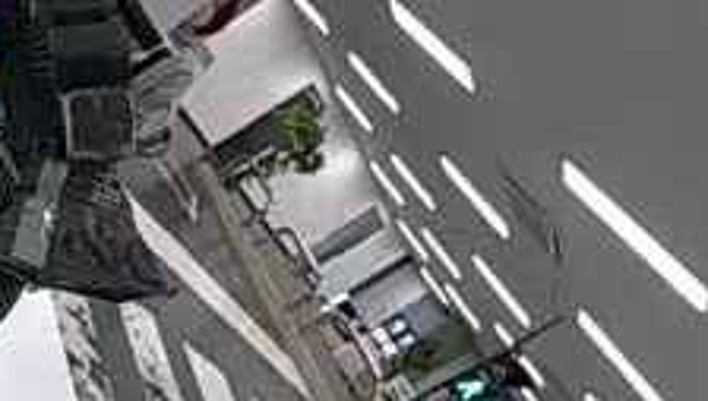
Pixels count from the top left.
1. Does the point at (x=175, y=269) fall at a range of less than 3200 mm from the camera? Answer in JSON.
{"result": false}
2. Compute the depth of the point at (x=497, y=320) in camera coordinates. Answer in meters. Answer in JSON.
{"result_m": 7.868}
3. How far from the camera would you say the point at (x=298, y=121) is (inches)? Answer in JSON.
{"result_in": 277.2}
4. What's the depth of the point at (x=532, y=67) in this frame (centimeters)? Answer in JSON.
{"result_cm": 450.6}
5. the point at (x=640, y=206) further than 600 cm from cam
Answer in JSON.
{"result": false}
